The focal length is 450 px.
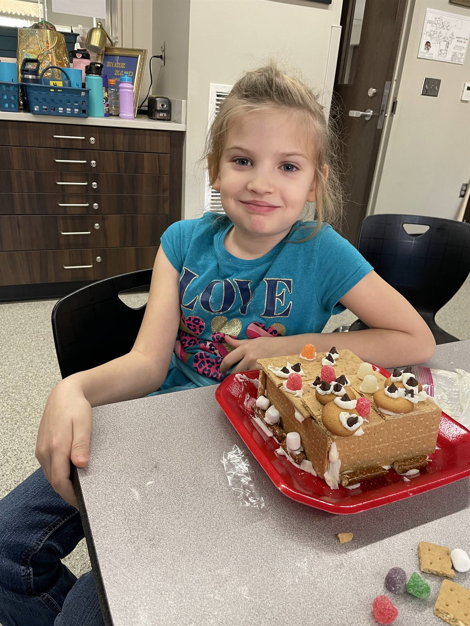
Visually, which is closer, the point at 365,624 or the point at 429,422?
the point at 365,624

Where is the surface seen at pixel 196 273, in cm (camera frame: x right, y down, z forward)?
(-8, -8, 93)

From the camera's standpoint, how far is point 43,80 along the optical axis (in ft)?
7.00

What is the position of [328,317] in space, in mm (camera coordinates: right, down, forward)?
(201, 9, 974)

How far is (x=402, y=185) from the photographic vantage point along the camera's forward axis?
11.4 ft

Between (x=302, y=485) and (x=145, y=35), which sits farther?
(x=145, y=35)

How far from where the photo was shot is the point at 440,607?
0.39 m

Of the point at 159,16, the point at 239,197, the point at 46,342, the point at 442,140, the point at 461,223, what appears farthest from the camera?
the point at 442,140

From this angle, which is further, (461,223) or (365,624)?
(461,223)

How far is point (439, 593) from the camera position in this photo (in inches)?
16.1

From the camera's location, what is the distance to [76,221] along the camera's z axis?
241 centimetres

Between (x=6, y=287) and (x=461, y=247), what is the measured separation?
2.21m

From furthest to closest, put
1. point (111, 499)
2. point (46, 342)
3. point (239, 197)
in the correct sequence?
point (46, 342) > point (239, 197) > point (111, 499)

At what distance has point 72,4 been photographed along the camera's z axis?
256 cm

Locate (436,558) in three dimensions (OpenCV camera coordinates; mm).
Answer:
(195, 237, 437)

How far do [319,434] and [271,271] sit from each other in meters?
0.45

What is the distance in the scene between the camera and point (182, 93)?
7.89ft

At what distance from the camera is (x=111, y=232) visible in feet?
8.18

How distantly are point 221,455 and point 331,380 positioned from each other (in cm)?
17

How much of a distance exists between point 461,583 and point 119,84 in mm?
2581

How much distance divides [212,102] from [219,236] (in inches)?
68.1

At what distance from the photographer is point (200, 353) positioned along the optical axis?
36.5 inches

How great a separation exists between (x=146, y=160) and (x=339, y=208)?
1.51 metres
